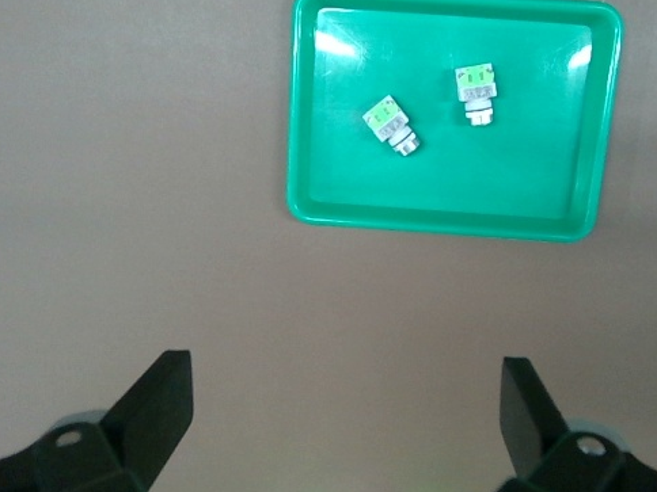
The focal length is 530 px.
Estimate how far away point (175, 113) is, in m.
0.585
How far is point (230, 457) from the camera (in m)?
0.673
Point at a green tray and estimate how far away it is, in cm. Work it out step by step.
Pixel: (519, 176)
Edges: (291, 102), (608, 123)
Size in pixels = sqrt((608 - 291)**2 + (123 - 102)**2) = 318 px
Actual size ~ 33.5 cm
Depth = focal length * actual size / size in pixels = 530 * 33.5 / 318 = 55.8 cm
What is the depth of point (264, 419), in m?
0.660
